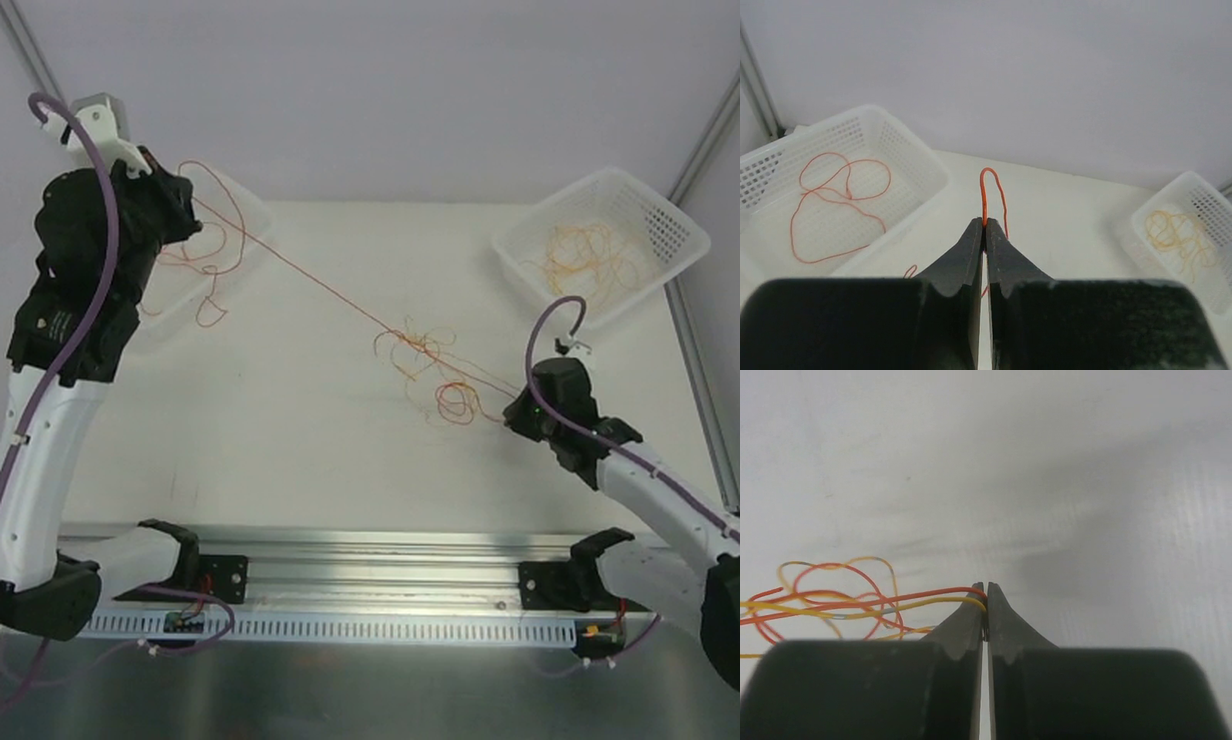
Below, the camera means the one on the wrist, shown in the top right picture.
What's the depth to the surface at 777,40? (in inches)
20.3
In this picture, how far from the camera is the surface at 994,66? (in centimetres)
55.8
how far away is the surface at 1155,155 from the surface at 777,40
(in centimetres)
84.9
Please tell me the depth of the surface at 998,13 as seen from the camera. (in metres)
0.478
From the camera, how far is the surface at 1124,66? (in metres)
0.555
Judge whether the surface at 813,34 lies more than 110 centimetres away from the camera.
no
